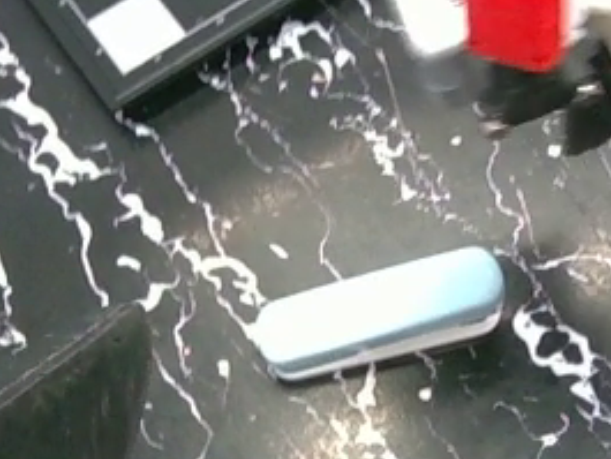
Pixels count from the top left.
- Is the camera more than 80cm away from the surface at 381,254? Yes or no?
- no
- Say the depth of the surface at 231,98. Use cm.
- 46.1cm
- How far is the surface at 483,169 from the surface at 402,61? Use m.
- 0.072m
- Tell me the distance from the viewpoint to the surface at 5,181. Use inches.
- 17.9in
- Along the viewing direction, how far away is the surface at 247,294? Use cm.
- 42.4cm
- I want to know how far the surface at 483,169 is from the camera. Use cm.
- 43.6cm
